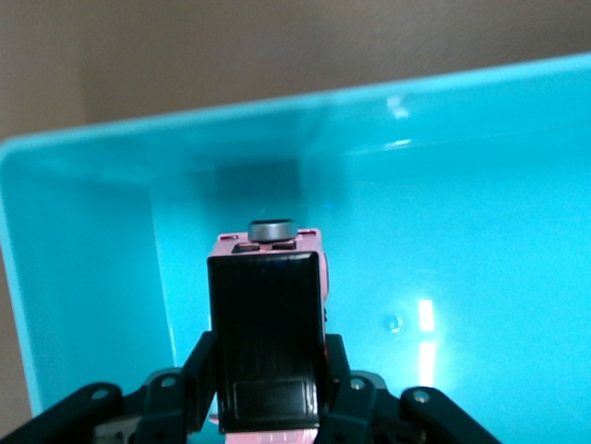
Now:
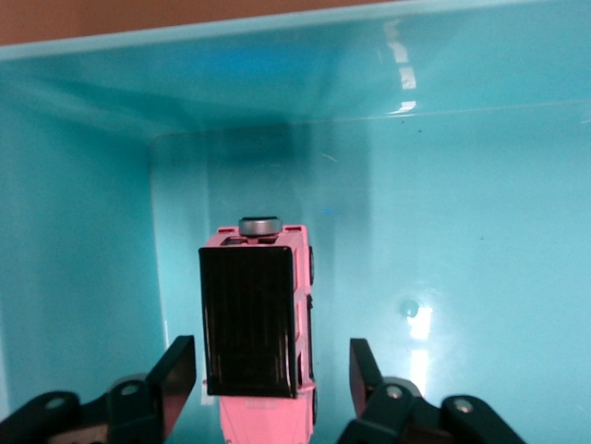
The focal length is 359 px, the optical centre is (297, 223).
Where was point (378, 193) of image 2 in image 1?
[359, 219]
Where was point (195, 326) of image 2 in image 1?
hidden
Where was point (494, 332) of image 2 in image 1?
[470, 340]
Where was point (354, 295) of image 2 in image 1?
[341, 312]
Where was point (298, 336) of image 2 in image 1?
moved
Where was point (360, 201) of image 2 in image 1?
[343, 227]
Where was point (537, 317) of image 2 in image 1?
[508, 325]
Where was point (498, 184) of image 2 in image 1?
[467, 207]
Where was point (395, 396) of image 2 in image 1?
on the gripper
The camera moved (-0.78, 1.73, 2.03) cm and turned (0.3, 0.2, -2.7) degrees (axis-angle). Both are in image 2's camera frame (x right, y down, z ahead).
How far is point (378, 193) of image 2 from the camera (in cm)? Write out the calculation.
In image 1: (359, 219)
Lens distortion: small
With the camera's turn undone = (359, 219) rotated by (-0.3, -0.2, 2.7) degrees = (358, 224)
Parallax in y = 224 - 193 = 31 px
Pixels from centre = 224 - 223 = 1 px
Depth = (focal length * move down - pixels from centre * move ahead) / parallax = (359 * 1.73 - 1 * 2.03) / 31 = (621.07 - 2.03) / 31 = 619.04 / 31 = 20.0 cm
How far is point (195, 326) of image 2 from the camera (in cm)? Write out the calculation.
In image 1: hidden, so can't triangulate
Depth: about 21.9 cm
